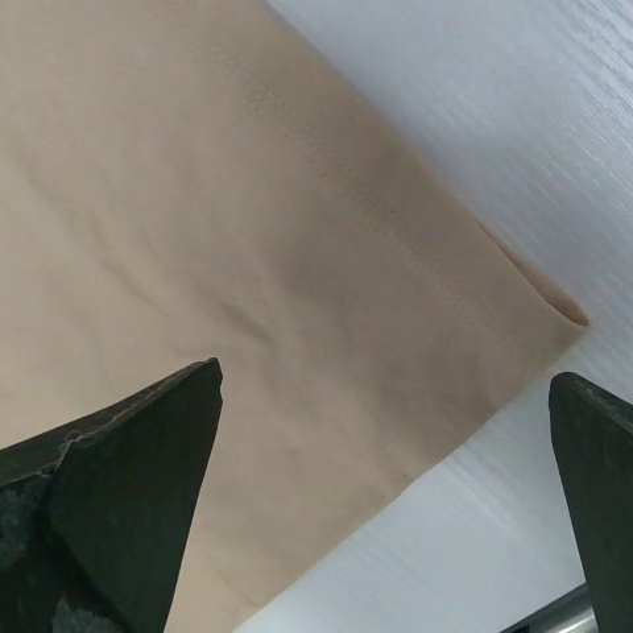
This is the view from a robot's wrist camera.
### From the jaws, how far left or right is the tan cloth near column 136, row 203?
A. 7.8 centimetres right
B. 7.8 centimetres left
B.

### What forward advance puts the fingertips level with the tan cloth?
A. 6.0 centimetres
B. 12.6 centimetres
A.

